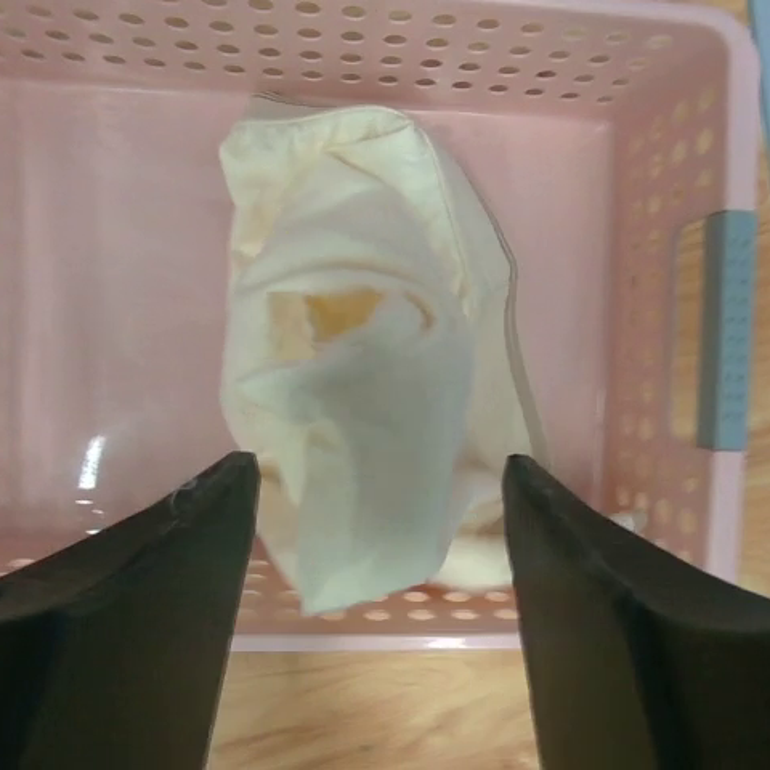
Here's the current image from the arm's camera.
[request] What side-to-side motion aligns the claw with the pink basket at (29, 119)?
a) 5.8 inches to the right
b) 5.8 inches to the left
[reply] b)
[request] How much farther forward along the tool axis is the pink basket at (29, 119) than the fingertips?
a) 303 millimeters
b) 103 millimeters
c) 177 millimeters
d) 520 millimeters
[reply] c)
